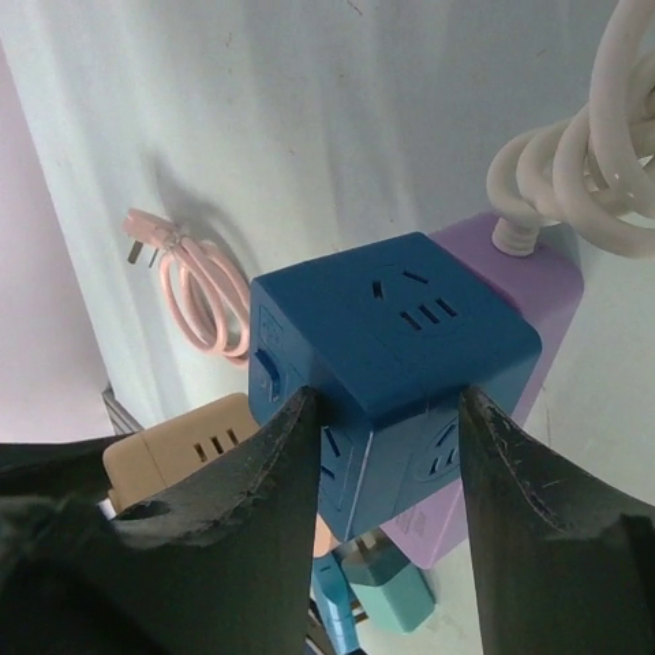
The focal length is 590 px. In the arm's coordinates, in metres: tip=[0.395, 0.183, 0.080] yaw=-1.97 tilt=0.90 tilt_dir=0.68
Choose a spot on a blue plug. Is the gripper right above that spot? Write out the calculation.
Blue plug: at (384, 328)
Spot straight below the gripper: (392, 399)
Error right in the image: about -0.006 m
Error up in the image: about 0.017 m
Image right, in the arm's axes = (cos(yaw), sin(yaw)) = (cos(-1.97), sin(-1.97)) = (-0.389, -0.921)
Image up, in the arm's axes = (-sin(yaw), cos(yaw)) = (0.921, -0.389)
Move = error right * image right + error up * image up = -0.006 * (-0.389, -0.921) + 0.017 * (0.921, -0.389) = (0.018, -0.001) m
Target = tip + move = (0.395, 0.183) + (0.018, -0.001) = (0.413, 0.182) m
Distance to move = sqrt(0.018^2 + (-0.001)^2) = 0.018 m
Lined up (within 0.02 m)? 0.018 < 0.02, so yes
